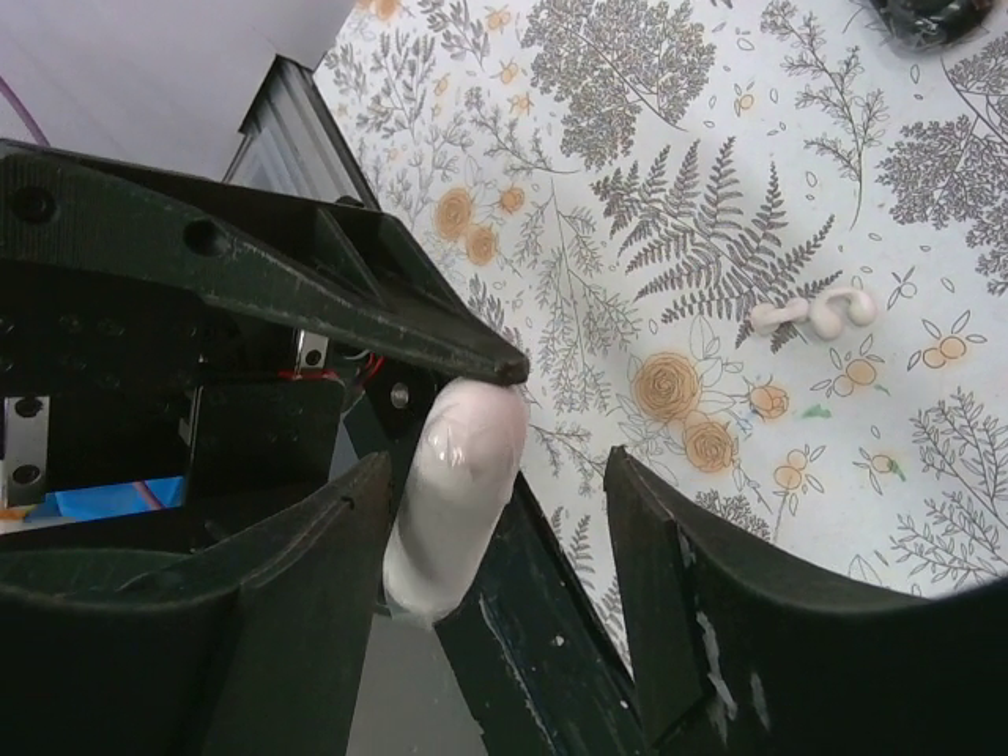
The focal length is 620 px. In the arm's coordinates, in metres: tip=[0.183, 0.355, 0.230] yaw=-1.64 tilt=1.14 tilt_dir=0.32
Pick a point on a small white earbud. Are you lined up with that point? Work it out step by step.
Small white earbud: pixel (862, 311)
Where the gripper would land if it went straight down: (498, 464)
Offset right in the image ≈ 0.048 m
Offset up in the image ≈ 0.070 m
Image right, in the arm's axes = (cos(yaw), sin(yaw)) = (cos(-1.64), sin(-1.64)) = (-0.069, -0.998)
Image up, in the arm's axes = (-sin(yaw), cos(yaw)) = (0.998, -0.069)
Move = offset right × image right + offset up × image up = 0.048 × (-0.069, -0.998) + 0.070 × (0.998, -0.069) = (0.067, -0.053) m
New position = tip + move = (0.183, 0.355) + (0.067, -0.053) = (0.250, 0.302) m
Length of the move = √(0.067² + (-0.053)²) = 0.085 m
Lined up (within 0.02 m)? 0.085 ≥ 0.02, so no
